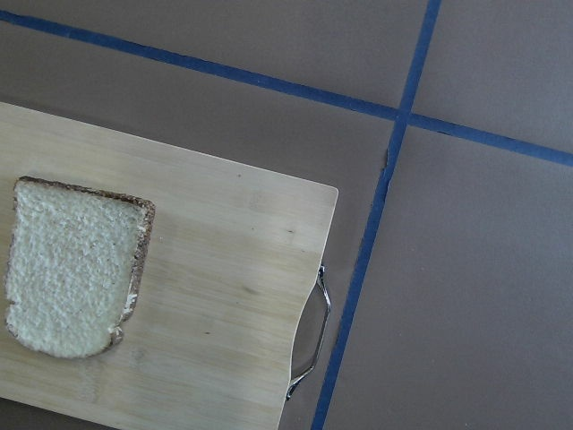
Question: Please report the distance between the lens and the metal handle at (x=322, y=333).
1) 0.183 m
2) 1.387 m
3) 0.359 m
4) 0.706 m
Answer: 3)

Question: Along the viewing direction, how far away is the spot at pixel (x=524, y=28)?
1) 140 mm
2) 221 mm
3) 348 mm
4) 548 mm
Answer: 3)

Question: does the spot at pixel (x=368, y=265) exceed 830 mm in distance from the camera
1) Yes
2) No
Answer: 2)

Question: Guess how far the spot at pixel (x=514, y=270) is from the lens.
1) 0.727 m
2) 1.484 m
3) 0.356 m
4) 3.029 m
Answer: 3)

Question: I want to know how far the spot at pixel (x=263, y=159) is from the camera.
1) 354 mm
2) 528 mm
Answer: 1)

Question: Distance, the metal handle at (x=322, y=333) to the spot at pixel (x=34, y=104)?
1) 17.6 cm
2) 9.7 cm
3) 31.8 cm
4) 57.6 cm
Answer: 3)

